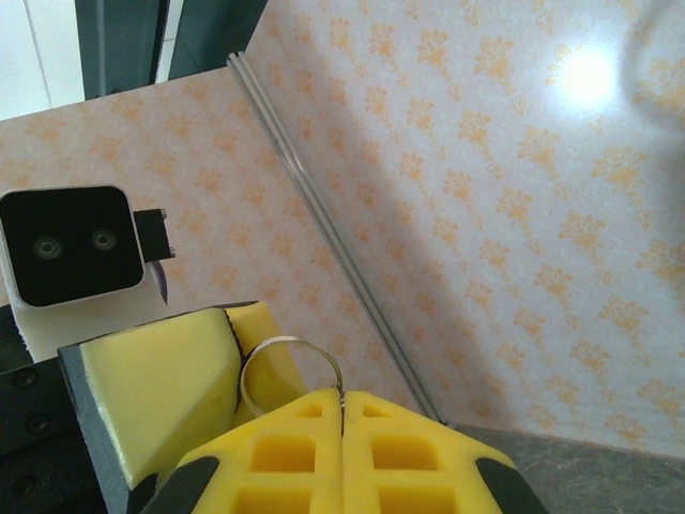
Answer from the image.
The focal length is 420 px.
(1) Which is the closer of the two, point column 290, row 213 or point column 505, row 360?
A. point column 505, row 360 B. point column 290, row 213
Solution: A.
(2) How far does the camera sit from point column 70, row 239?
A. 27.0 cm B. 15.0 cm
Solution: B.
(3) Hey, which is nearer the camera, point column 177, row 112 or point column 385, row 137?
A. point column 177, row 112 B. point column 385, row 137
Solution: B.
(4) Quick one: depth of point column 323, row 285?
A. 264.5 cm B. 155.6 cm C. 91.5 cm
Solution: C.
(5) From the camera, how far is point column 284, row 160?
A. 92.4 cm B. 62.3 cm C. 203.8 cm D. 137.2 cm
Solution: A.
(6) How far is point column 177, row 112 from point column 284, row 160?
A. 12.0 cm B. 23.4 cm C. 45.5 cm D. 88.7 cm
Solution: B.
